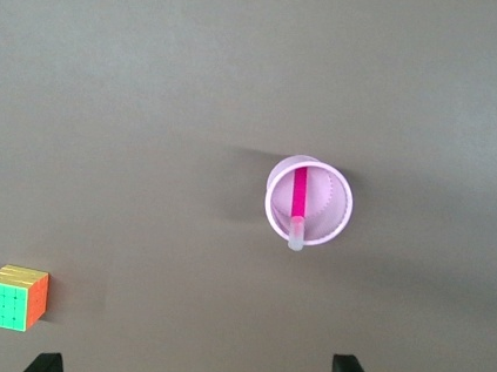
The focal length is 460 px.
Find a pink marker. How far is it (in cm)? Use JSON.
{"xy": [300, 230], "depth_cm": 48.4}
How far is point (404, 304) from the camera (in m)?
0.596
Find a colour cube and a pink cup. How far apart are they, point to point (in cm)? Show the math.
Colour cube: pixel (13, 297), depth: about 56.7 cm
Pink cup: pixel (329, 218), depth: about 52.2 cm
Offset in the image plane: about 39.7 cm
Depth offset = 56.7 - 52.2 = 4.5 cm
Total distance = sqrt(offset in the image plane^2 + depth offset^2) = sqrt(39.7^2 + 4.5^2) = 40.0 cm
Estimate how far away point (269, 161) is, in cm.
56.7
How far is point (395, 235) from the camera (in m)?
0.577
